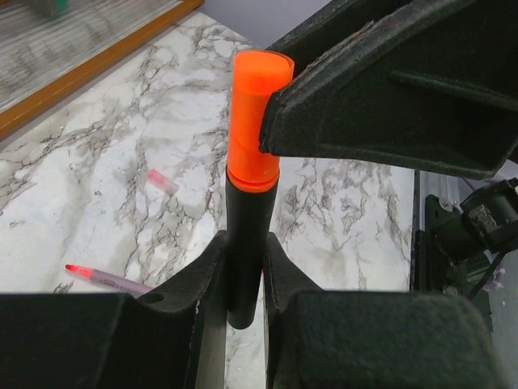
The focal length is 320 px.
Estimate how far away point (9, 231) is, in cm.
30.5
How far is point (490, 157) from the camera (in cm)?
10.2
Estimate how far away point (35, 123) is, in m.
0.377
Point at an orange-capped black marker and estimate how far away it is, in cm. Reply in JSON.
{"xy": [261, 72], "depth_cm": 7.6}
